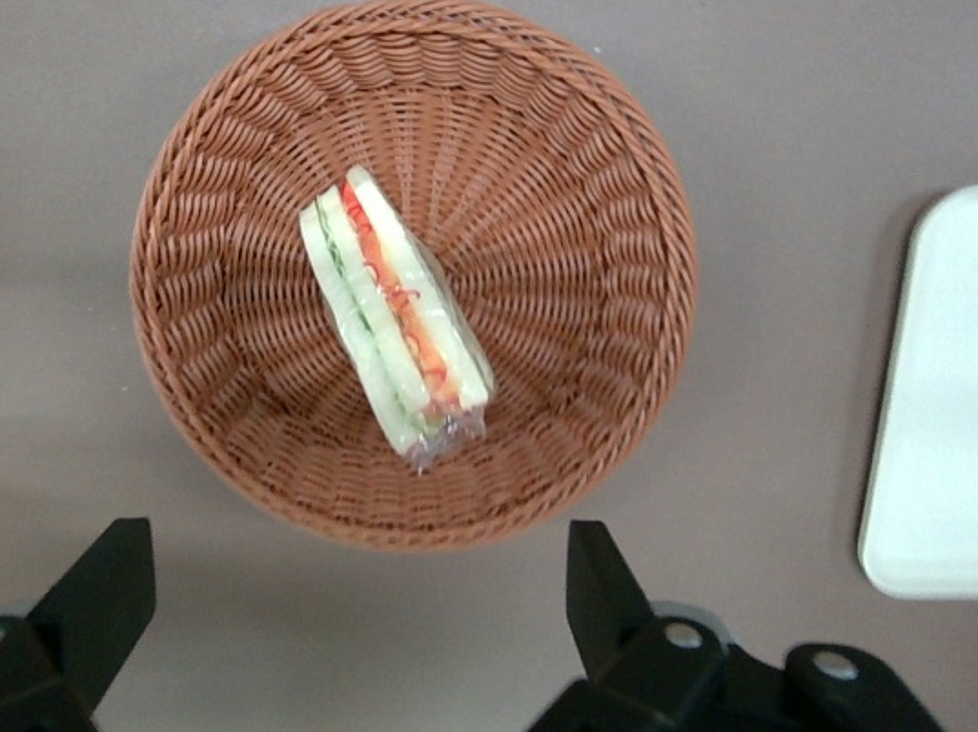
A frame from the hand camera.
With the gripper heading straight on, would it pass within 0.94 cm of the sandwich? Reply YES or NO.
NO.
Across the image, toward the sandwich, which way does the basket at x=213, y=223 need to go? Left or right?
right
